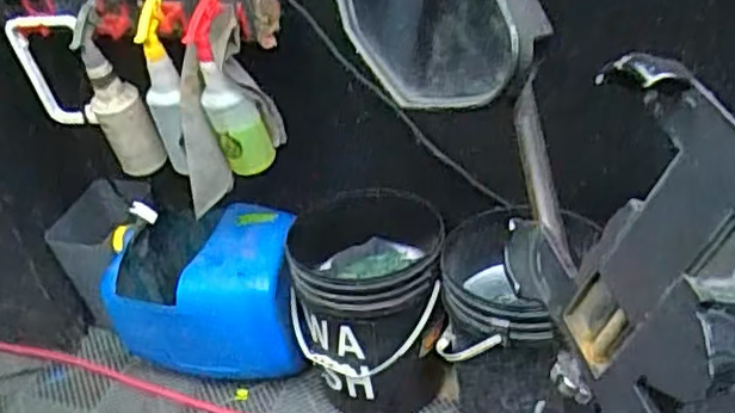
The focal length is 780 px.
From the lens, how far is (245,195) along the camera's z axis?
1637mm

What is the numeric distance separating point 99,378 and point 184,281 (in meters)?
0.38

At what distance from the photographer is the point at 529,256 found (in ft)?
0.82

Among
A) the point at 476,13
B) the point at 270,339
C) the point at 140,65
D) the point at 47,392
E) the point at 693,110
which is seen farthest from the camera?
the point at 47,392

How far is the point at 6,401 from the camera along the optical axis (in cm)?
173.5

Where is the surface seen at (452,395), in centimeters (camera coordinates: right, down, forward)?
(16.8, 37.3, 151.5)

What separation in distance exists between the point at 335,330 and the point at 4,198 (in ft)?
2.58

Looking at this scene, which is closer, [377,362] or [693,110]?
[693,110]

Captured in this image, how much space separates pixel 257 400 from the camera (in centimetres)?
165.7

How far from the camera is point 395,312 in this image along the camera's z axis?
1.38 metres

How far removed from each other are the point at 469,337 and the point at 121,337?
0.81 meters

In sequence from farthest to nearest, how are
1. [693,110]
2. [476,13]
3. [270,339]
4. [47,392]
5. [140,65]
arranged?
[47,392], [270,339], [140,65], [476,13], [693,110]

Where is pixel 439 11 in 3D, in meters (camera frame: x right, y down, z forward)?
(0.032, -0.086, 0.346)

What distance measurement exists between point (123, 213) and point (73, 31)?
0.41m

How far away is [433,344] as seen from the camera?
146.5cm

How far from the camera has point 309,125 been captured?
150.8 cm

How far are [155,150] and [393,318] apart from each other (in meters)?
0.54

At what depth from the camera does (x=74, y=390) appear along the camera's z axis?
1.70 metres

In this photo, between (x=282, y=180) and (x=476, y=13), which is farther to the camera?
(x=282, y=180)

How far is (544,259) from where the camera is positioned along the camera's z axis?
24.8cm

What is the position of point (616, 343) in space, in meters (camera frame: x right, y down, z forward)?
(0.070, 0.038, 0.216)

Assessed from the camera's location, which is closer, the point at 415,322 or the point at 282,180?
the point at 415,322

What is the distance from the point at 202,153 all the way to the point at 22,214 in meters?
0.53
